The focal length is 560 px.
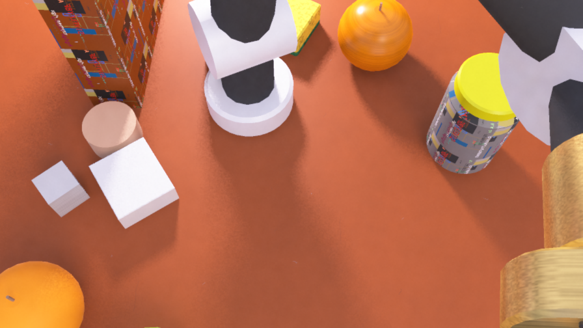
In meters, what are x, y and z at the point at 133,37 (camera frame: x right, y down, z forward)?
(-0.159, -0.127, 0.565)

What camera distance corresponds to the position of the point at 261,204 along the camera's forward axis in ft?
1.825

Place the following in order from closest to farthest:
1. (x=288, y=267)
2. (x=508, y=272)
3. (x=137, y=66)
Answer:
(x=508, y=272) < (x=288, y=267) < (x=137, y=66)

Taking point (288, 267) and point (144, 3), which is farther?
point (144, 3)

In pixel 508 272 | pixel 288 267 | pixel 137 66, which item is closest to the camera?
pixel 508 272

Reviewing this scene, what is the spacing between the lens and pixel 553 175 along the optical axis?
0.797 ft

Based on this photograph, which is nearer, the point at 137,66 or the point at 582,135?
the point at 582,135

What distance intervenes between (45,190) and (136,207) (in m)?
0.087

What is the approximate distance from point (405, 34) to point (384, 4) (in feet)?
0.122

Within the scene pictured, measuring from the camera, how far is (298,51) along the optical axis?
634mm

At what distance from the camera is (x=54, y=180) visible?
1.744ft

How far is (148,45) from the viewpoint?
0.616m

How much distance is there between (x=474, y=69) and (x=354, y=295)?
228mm

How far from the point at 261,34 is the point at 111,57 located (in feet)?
0.505

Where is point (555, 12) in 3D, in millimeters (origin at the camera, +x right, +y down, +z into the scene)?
(119, -69, 254)

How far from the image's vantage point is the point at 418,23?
0.659 m

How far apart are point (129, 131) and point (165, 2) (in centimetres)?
19.8

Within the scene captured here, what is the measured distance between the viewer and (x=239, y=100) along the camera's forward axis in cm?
56.3

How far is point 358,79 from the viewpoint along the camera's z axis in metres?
0.623

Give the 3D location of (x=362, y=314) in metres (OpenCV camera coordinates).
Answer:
(0.064, 0.136, 0.509)

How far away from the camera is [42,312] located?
1.445 feet

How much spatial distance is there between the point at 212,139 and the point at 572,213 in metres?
0.418
